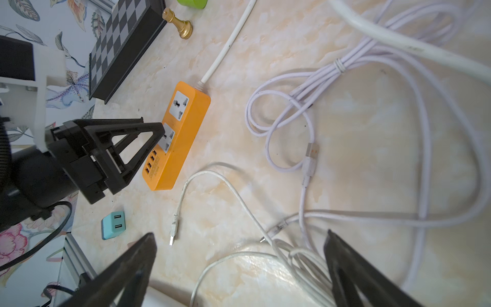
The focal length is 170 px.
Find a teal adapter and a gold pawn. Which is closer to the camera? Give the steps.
Teal adapter: pixel (113, 225), depth ≈ 34.1 cm
Gold pawn: pixel (185, 27), depth ≈ 29.2 cm
Compare the depths: 29.2 < 34.1
Closer to the camera: gold pawn
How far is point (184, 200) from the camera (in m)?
0.26
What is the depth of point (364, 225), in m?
0.14
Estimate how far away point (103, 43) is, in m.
0.46
